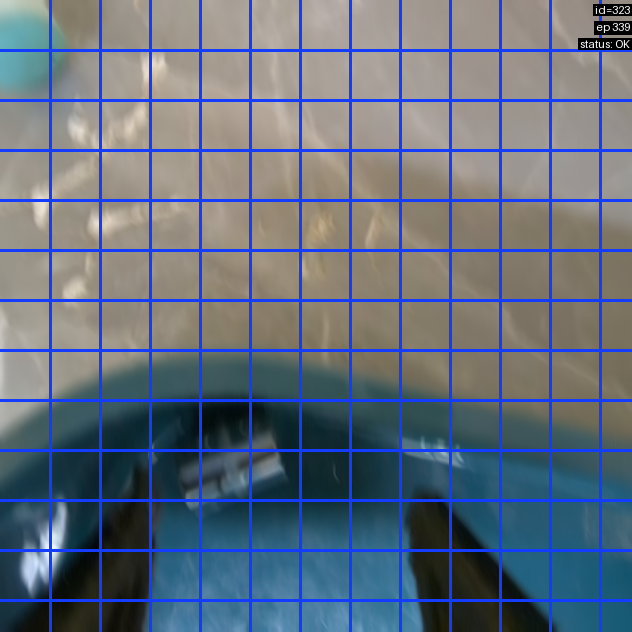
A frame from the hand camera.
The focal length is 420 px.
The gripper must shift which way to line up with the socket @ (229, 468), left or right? left
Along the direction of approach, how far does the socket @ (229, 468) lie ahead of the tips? 0.012 meters
